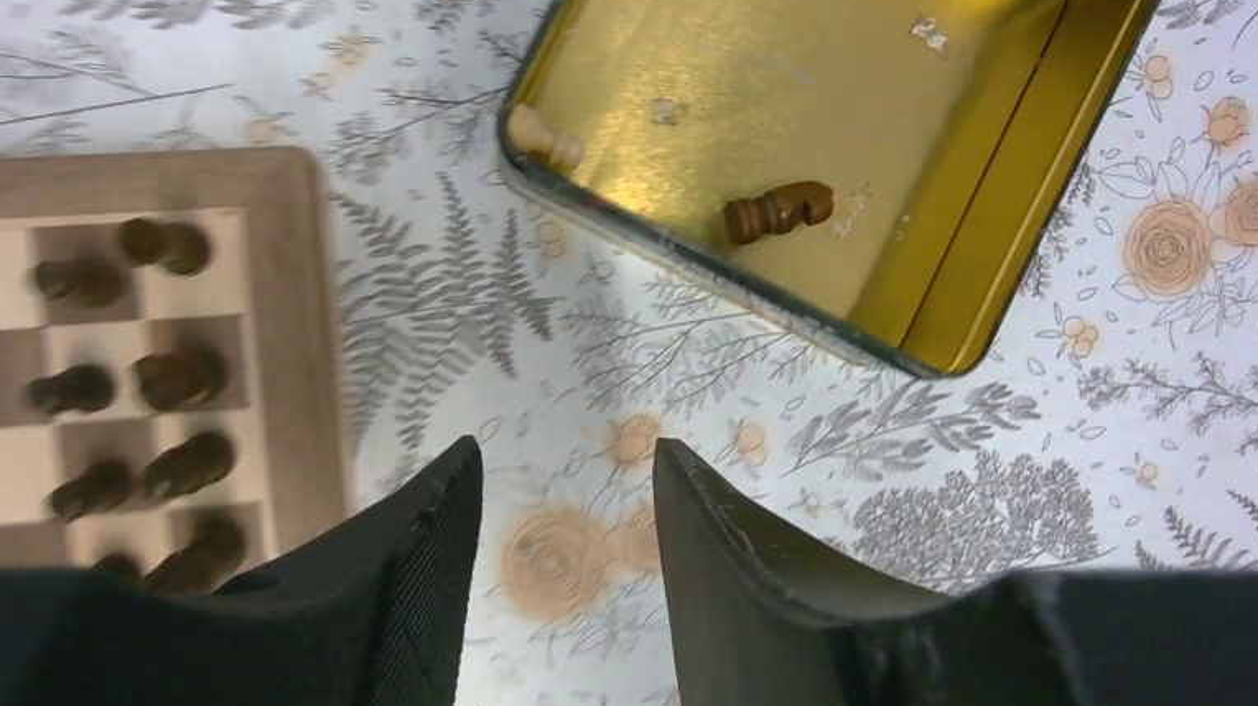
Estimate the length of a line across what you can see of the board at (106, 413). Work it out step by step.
Real size ≈ 12.5 cm
Endpoints: (98, 156), (111, 552)
Apparent size = √((111 - 98)² + (552 - 156)²) = 396 px
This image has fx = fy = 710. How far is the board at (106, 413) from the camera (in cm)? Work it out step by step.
Distance from the camera = focal length · real size / apparent size = 710 · 12.5 / 396 = 22.4 cm
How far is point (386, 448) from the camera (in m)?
0.259
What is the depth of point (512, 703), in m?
0.273
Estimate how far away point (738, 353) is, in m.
0.271
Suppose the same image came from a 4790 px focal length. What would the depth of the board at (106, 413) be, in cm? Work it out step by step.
Distance from the camera = focal length · real size / apparent size = 4790 · 12.5 / 396 = 151.2 cm
